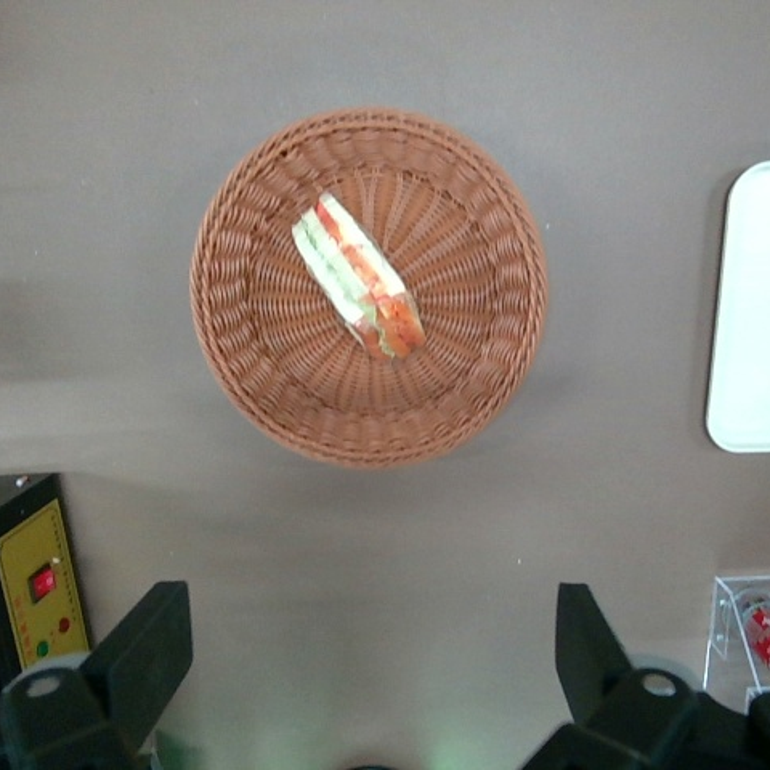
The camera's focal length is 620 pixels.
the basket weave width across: 28.9 centimetres
